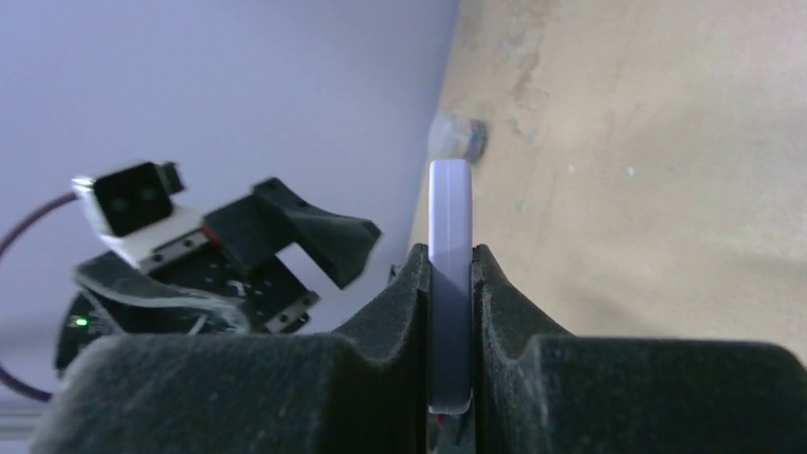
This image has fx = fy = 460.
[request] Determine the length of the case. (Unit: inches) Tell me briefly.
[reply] About 2.5 inches, I think.
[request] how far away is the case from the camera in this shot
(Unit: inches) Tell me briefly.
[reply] About 4.6 inches from the camera.
